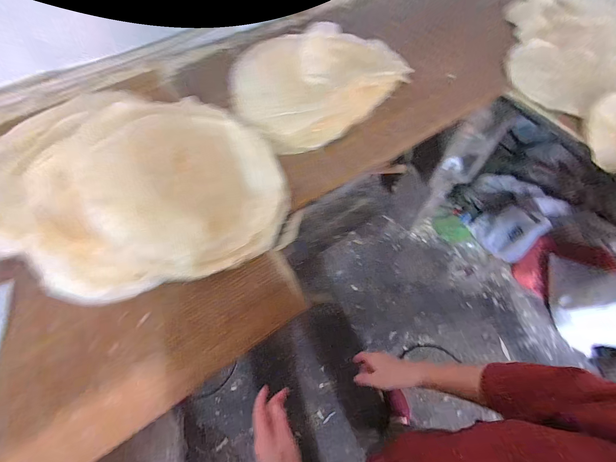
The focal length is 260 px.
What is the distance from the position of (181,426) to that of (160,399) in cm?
75.4

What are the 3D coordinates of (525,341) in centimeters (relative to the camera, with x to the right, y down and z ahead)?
(100.5, 51.0, 122.2)

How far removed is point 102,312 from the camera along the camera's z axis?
0.496m

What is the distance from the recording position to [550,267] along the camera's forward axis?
1288mm

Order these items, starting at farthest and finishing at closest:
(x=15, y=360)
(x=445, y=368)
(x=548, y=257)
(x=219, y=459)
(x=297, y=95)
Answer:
(x=548, y=257) > (x=219, y=459) > (x=297, y=95) > (x=15, y=360) > (x=445, y=368)

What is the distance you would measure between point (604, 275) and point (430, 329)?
31.17 inches

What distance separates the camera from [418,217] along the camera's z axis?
4.570ft

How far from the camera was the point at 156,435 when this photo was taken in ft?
3.281

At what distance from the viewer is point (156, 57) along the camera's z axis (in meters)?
0.903

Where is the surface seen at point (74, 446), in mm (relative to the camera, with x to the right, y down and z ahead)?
(-395, 365, 447)

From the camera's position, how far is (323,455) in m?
1.039

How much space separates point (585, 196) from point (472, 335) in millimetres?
836

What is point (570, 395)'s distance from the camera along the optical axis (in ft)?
0.974

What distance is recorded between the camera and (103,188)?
536mm

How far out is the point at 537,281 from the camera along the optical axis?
1294 millimetres

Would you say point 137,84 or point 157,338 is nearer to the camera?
point 157,338

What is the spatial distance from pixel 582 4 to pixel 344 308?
1623 mm

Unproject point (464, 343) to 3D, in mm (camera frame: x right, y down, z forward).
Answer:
(725, 524, 1225)

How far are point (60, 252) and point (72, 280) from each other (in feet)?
0.201

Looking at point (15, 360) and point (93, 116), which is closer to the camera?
point (15, 360)

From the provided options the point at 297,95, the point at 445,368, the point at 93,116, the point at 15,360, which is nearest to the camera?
the point at 445,368

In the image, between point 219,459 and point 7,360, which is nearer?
point 7,360

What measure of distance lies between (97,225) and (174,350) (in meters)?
0.286
